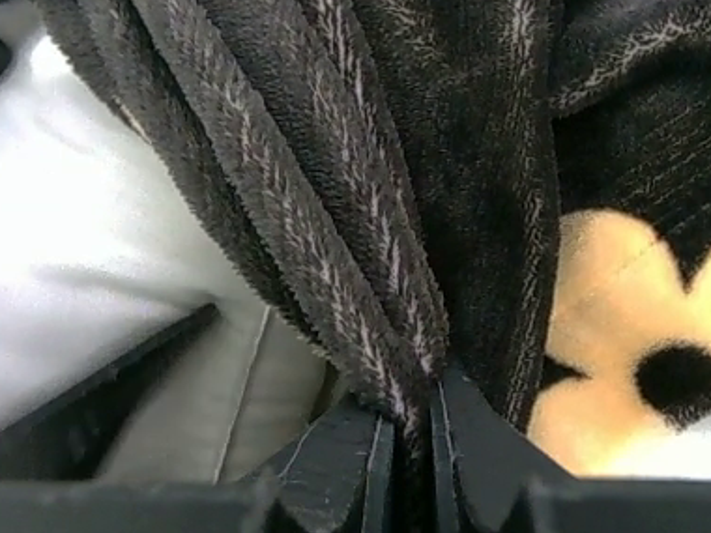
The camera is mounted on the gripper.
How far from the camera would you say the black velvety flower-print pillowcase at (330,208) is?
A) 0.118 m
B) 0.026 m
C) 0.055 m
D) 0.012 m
A
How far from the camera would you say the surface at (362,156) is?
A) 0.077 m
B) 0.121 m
B
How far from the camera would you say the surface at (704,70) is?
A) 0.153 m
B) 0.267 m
A
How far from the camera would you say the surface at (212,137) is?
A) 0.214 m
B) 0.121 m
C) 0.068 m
B
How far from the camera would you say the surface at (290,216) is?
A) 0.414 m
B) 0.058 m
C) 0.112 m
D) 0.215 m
C
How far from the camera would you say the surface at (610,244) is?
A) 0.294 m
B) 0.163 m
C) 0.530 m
B
